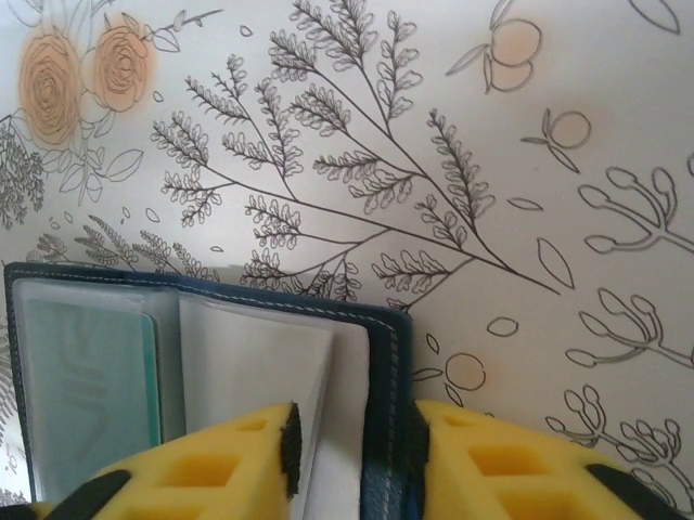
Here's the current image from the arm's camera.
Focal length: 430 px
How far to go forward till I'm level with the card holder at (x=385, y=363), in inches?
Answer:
0.3 in.
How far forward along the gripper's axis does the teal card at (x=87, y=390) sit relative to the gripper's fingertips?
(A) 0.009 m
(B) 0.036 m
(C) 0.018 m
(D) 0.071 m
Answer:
(B)
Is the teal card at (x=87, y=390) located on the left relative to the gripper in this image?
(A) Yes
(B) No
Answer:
(A)
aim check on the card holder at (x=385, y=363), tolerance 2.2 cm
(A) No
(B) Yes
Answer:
(B)
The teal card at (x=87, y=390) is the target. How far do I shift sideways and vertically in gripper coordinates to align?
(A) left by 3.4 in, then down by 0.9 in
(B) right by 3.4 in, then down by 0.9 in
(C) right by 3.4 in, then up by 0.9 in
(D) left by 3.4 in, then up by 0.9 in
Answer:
(A)
